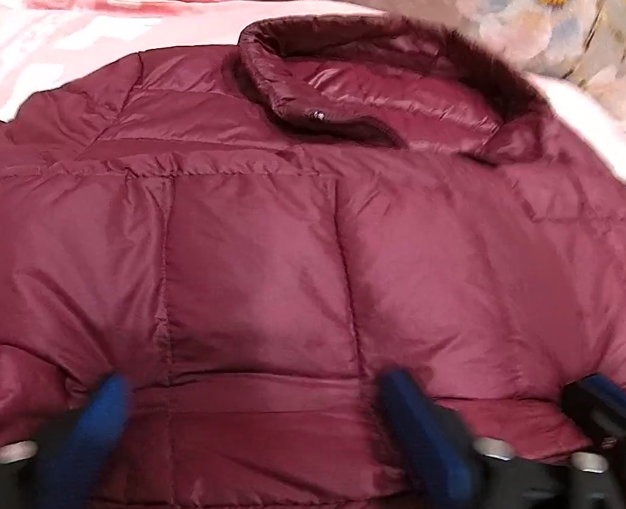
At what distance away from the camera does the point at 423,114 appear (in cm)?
25.2

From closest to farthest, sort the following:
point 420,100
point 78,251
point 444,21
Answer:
point 78,251
point 420,100
point 444,21

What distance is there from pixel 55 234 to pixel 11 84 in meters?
0.244

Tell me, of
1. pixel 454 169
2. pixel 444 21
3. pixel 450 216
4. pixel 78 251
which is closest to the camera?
pixel 78 251

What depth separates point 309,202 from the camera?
13.9 cm

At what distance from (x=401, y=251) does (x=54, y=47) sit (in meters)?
0.360

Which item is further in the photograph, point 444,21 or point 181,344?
point 444,21

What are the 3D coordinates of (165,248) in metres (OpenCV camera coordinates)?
(-0.050, -0.002, 0.120)

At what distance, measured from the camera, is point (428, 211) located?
0.151 m

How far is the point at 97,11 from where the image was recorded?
314mm

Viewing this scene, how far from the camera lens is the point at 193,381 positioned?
0.104 m

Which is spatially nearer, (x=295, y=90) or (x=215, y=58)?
(x=295, y=90)

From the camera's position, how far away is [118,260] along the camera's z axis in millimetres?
112

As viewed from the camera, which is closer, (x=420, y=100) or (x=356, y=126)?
(x=356, y=126)

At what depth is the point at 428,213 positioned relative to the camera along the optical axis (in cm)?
15.1

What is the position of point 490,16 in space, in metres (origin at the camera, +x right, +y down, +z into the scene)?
(0.236, -0.296, 0.365)

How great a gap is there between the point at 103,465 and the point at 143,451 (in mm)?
13

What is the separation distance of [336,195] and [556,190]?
0.153 meters

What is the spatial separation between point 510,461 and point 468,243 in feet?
0.321

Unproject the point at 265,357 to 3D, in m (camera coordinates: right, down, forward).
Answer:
(-0.014, 0.031, 0.111)

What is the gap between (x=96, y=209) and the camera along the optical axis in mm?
115

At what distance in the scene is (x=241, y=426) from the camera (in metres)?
0.097

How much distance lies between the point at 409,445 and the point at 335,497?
24mm
